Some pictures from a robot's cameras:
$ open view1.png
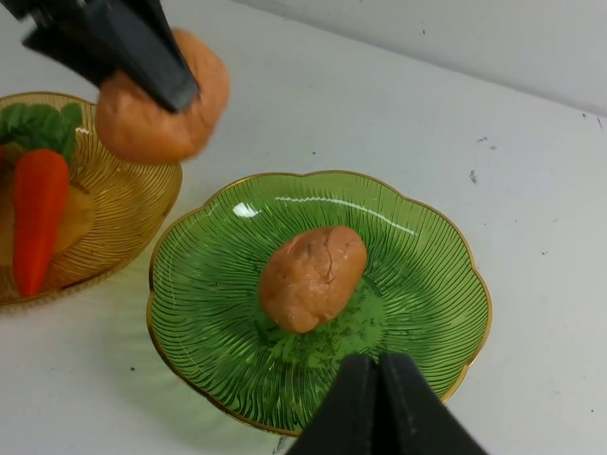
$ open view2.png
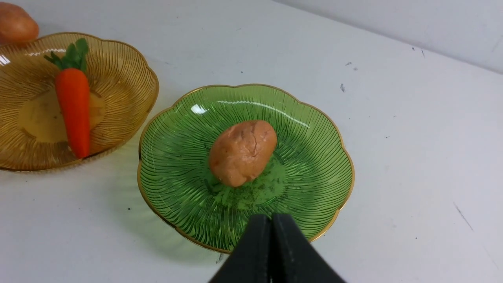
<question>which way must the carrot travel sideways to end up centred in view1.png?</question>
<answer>right</answer>
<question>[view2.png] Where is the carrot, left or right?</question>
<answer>left</answer>
